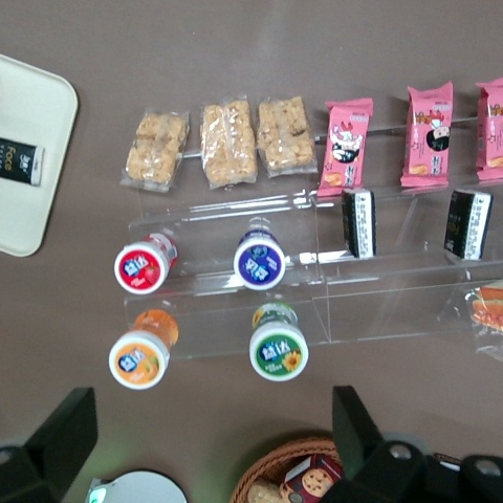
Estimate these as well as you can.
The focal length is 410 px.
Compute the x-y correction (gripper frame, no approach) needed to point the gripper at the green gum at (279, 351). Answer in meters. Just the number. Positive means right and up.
(+0.042, -0.068)
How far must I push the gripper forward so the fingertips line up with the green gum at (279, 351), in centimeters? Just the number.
21.6
